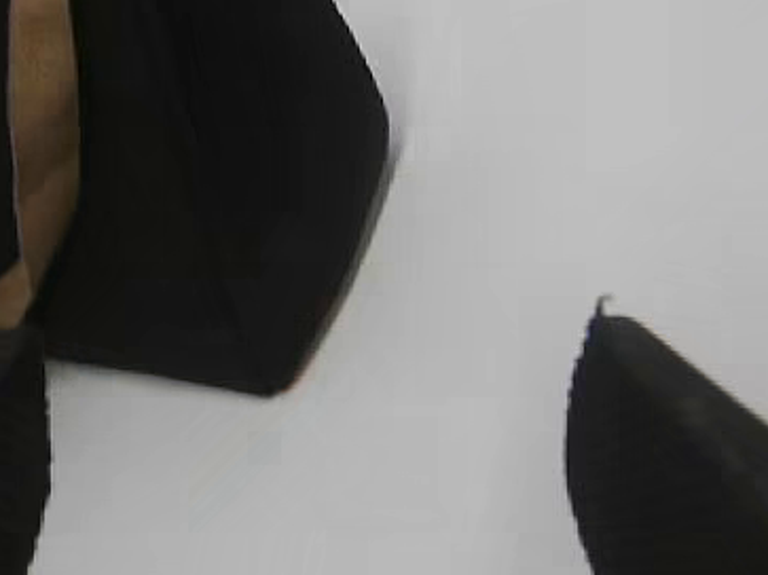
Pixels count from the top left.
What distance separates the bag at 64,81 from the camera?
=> 357 mm.
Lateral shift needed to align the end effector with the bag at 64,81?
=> Left by 80 mm.
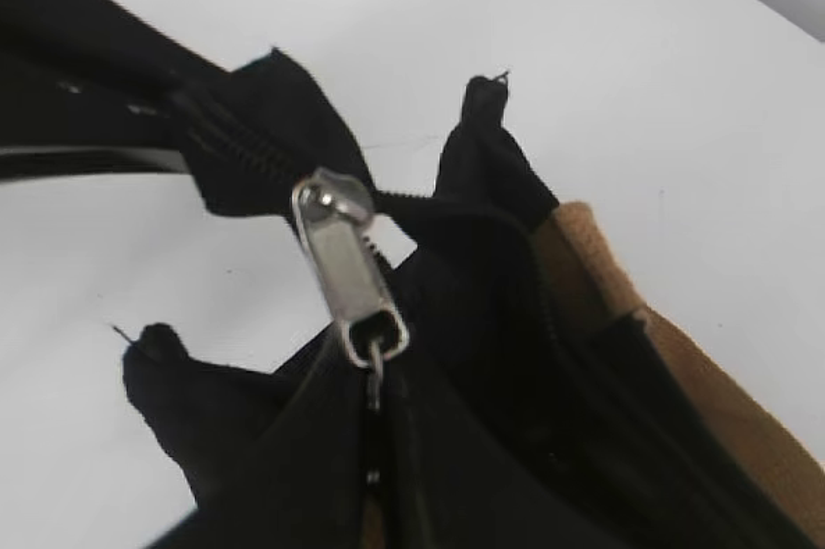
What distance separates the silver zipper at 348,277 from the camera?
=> 110 mm.
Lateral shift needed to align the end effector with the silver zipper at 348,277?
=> Left by 4 mm.
